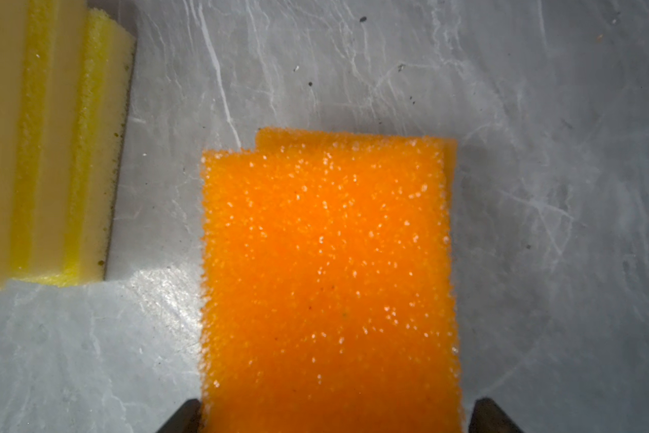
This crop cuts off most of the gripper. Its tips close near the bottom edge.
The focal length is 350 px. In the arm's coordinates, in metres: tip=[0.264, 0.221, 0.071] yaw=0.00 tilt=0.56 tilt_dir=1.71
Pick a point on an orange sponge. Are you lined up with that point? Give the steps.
Orange sponge: at (330, 337)
Spot straight below the gripper: (359, 358)
Gap right in the picture ≈ -0.004 m
Gap up in the picture ≈ 0.022 m
Picture right, in the arm's axes = (cos(yaw), sin(yaw)) = (cos(0.00), sin(0.00)) = (1.000, 0.000)
Picture up, in the arm's axes = (-sin(yaw), cos(yaw)) = (0.000, 1.000)
Move = gap right · picture right + gap up · picture up = -0.004 · (1.000, 0.000) + 0.022 · (0.000, 1.000) = (-0.004, 0.022) m
New position = tip + move = (0.264, 0.221) + (-0.004, 0.022) = (0.260, 0.243) m
Length of the move = √((-0.004)² + 0.022²) = 0.022 m
Lined up (within 0.02 m)? 0.022 ≥ 0.02, so no
